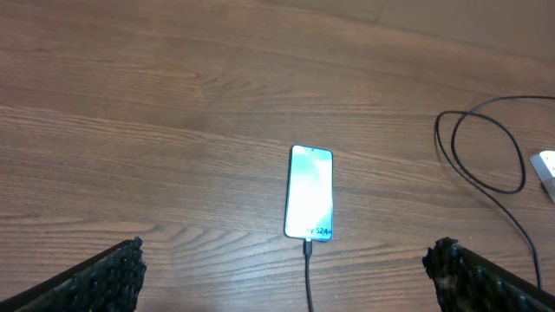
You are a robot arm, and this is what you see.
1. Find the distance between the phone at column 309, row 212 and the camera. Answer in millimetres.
Roughly 451 mm.
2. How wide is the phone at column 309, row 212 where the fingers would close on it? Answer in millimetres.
Roughly 75 mm.
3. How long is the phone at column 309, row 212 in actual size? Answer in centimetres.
Roughly 15.6 cm.
